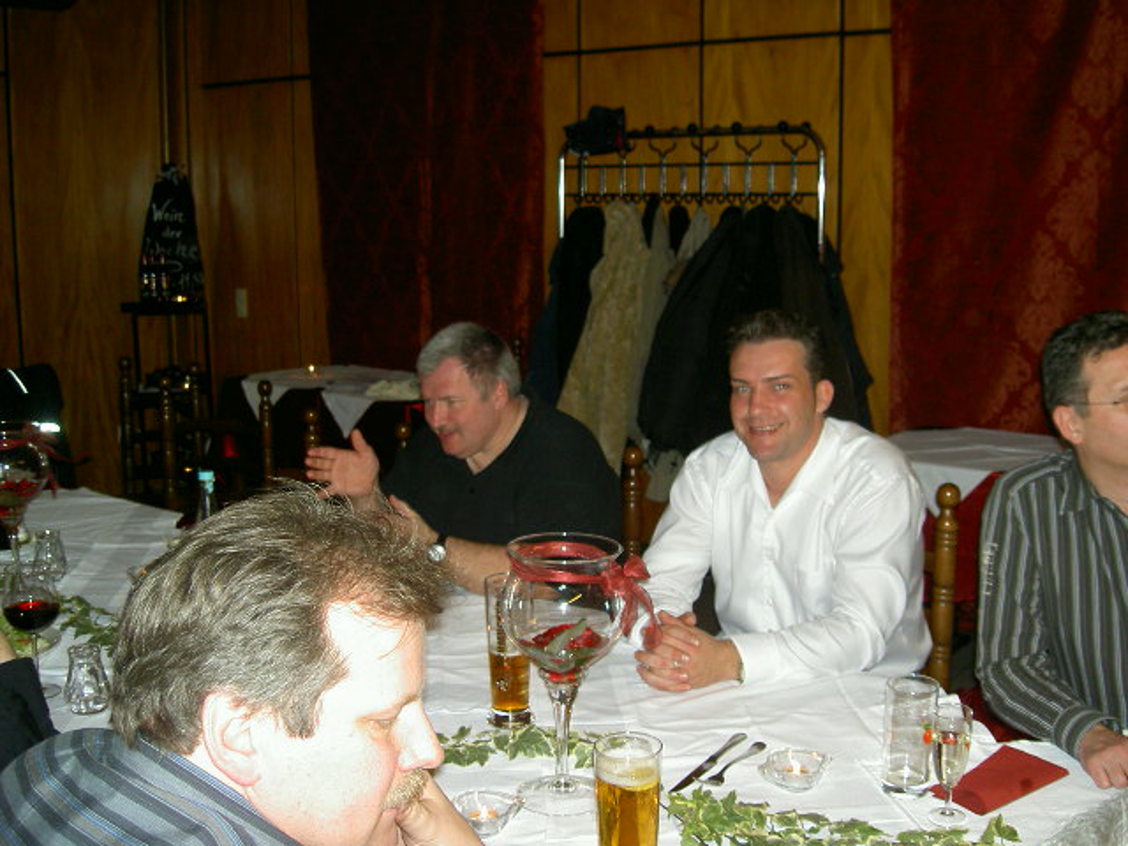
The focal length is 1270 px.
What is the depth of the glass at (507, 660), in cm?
186.0
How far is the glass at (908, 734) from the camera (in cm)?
164.2
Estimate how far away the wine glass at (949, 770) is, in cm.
156.0
